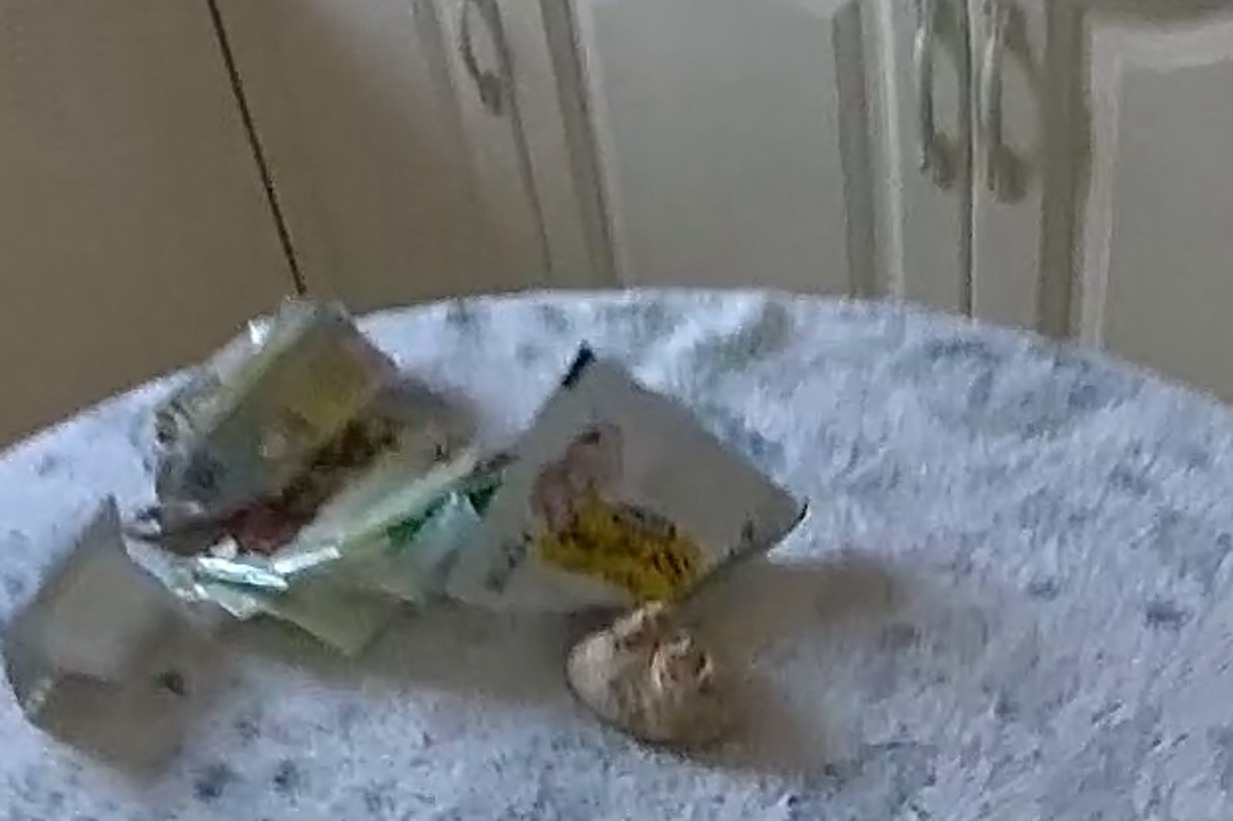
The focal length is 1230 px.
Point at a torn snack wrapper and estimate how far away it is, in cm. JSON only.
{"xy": [619, 499], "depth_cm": 25.0}
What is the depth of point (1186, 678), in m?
0.226
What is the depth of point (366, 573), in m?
0.258
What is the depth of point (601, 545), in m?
0.252
